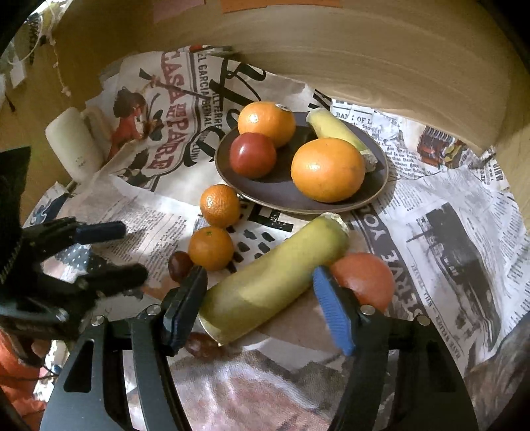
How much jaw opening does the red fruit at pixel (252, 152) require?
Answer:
4.4 centimeters
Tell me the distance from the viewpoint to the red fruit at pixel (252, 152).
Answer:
17.8 centimeters
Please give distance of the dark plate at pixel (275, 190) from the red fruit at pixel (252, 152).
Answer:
4.1 centimeters
